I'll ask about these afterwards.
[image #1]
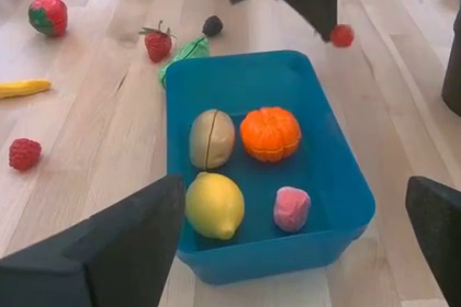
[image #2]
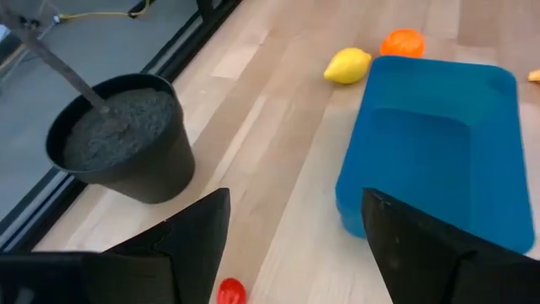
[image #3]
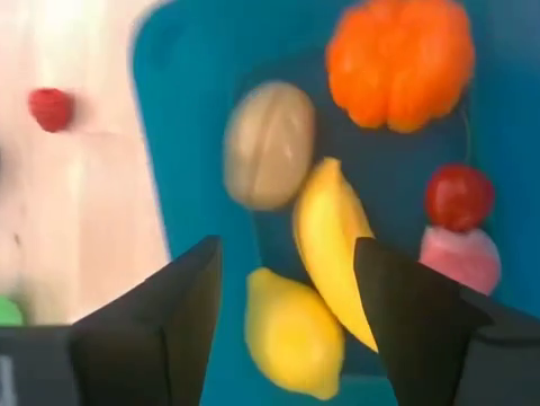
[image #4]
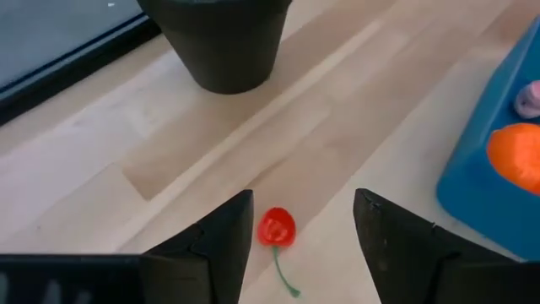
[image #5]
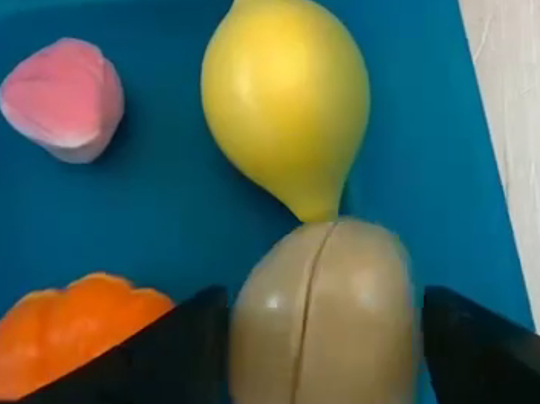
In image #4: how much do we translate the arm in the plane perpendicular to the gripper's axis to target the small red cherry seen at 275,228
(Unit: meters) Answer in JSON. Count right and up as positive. {"right_m": -0.008, "up_m": -0.046}
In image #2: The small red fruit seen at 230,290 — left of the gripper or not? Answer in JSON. {"estimate": true}
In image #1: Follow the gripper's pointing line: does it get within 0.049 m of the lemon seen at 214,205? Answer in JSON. {"estimate": false}
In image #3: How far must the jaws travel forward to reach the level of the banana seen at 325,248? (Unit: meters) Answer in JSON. {"estimate_m": 0.039}
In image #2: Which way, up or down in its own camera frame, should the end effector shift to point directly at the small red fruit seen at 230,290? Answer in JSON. {"estimate": "down"}
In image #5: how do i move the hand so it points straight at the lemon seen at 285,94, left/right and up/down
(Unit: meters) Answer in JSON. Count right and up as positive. {"right_m": -0.009, "up_m": 0.044}
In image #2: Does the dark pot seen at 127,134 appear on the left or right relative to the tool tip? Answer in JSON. {"estimate": "left"}
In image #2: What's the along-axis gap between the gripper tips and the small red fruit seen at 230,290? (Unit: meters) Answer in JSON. {"estimate_m": 0.073}
